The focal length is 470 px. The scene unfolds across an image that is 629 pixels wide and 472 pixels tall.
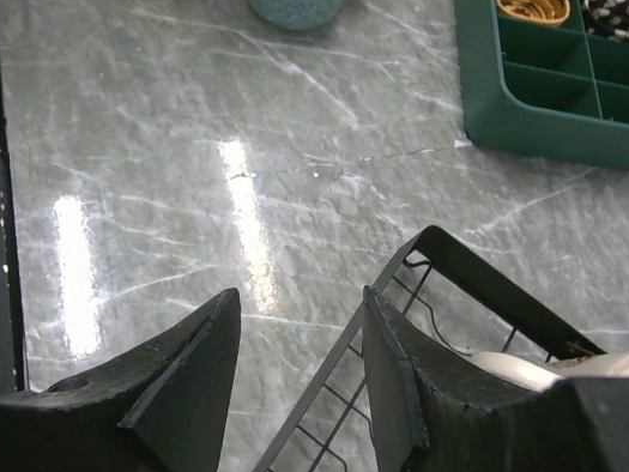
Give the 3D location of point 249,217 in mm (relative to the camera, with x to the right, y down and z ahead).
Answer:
(-57, -16, 413)

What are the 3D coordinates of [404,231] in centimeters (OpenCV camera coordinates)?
(8.4, -0.4, 44.0)

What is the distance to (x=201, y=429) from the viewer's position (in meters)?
0.102

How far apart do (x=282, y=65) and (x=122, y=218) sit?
0.722ft

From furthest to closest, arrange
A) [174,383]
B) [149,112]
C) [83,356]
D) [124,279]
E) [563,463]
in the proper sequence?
[149,112] > [124,279] > [83,356] > [174,383] > [563,463]

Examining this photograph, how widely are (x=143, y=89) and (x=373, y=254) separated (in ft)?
0.857

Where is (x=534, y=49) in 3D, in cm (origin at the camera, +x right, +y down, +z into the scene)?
(23.8, -20.1, 50.7)

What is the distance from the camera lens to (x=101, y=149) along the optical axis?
1.337ft

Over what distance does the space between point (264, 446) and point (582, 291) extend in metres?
0.336

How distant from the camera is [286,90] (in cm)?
46.7

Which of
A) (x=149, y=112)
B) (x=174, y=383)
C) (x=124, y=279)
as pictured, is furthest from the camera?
(x=149, y=112)

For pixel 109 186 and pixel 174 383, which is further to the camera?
pixel 109 186

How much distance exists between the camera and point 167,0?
47.7 cm

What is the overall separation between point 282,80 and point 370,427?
330 millimetres

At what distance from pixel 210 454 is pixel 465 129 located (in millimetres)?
458

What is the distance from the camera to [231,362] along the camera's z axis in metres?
0.137

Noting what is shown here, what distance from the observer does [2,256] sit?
1.180 feet

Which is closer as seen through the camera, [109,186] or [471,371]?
[471,371]

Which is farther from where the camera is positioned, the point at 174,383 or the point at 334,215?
the point at 334,215

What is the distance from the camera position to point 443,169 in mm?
473

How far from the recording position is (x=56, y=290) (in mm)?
361

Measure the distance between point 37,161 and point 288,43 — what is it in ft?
0.865

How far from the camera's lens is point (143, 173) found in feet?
1.337
